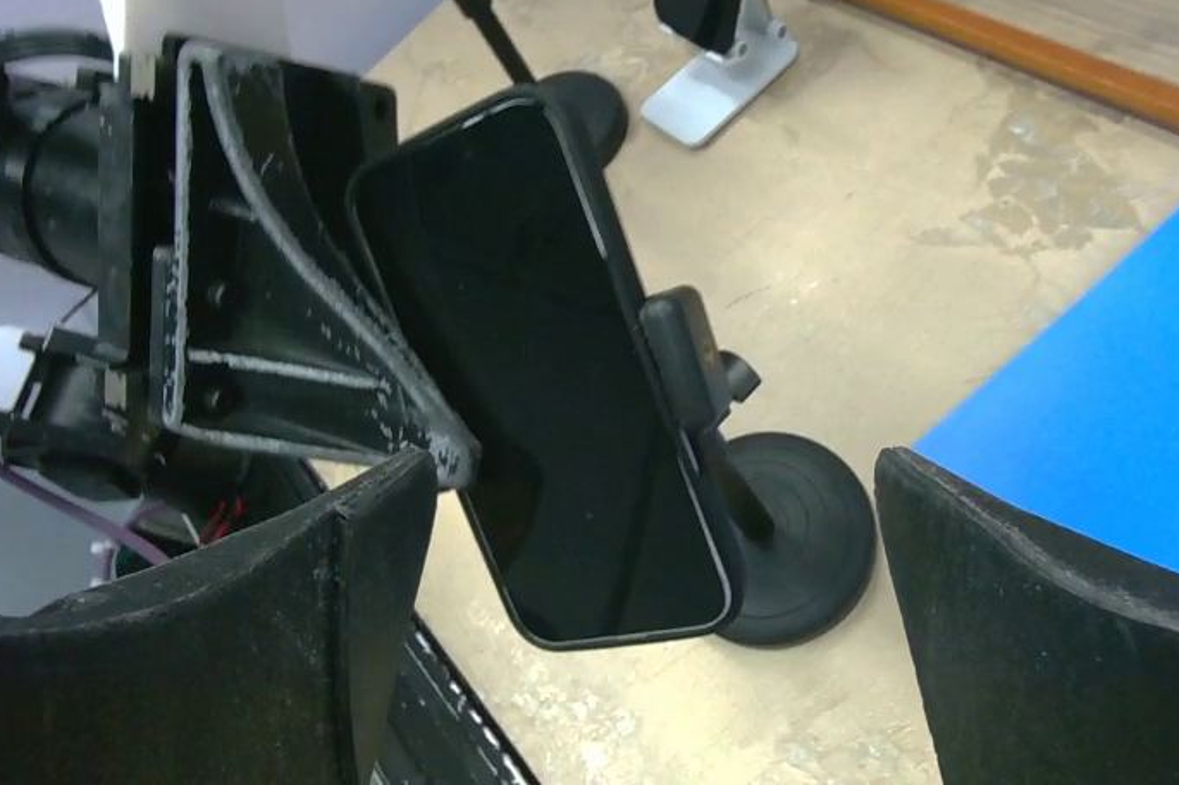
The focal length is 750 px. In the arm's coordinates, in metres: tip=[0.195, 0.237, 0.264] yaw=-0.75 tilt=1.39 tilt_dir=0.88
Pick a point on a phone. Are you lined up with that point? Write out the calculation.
Phone: at (484, 207)
Where the gripper would land if lowered straight down: (729, 540)
Offset right in the picture ≈ -0.042 m
Offset up in the picture ≈ 0.072 m
Picture right, in the arm's axes = (cos(yaw), sin(yaw)) = (cos(-0.75), sin(-0.75)) = (0.732, -0.682)
Picture up, in the arm's axes = (-sin(yaw), cos(yaw)) = (0.682, 0.732)
Move = offset right · picture right + offset up · picture up = -0.042 · (0.732, -0.682) + 0.072 · (0.682, 0.732) = (0.018, 0.081) m
New position = tip + move = (0.195, 0.237) + (0.018, 0.081) = (0.213, 0.318) m
Distance to move = √(0.018² + 0.081²) = 0.083 m
Lined up (within 0.02 m)? 0.083 ≥ 0.02, so no
